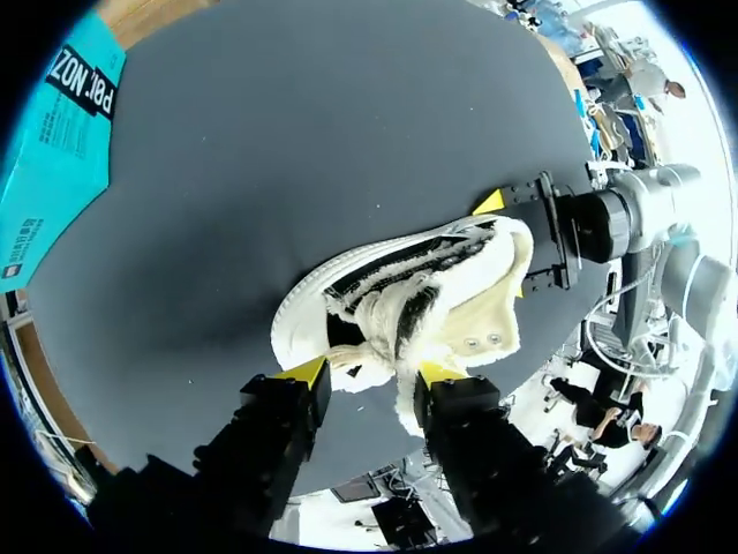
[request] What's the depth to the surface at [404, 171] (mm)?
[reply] 216
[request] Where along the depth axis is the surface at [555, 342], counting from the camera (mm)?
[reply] 330
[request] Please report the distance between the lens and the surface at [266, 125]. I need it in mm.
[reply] 175
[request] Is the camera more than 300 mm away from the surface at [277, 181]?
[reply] no
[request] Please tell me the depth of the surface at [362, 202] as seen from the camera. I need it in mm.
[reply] 209
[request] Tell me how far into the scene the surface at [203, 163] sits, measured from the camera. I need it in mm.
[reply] 163
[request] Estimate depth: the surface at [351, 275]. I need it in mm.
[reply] 190
